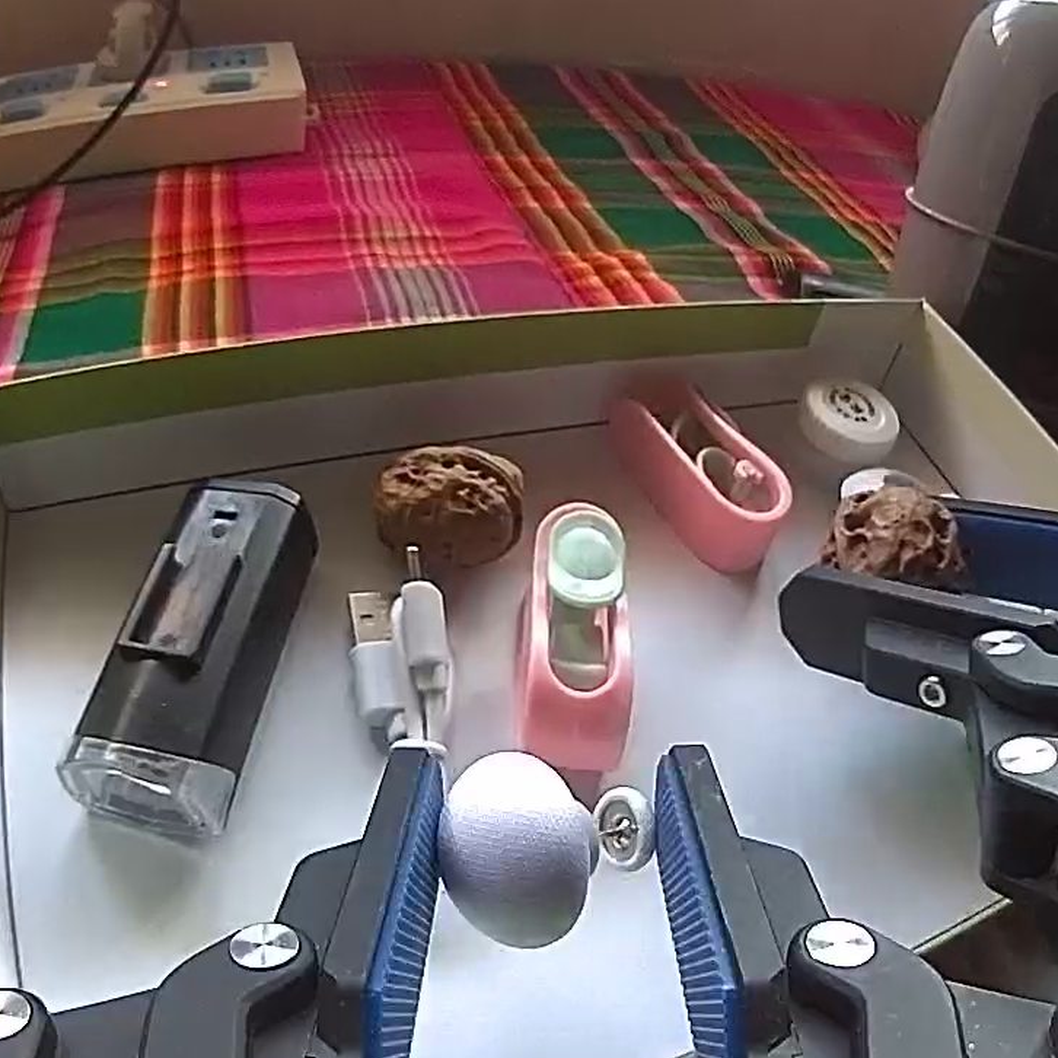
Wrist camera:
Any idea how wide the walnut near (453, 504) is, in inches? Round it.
1 inch
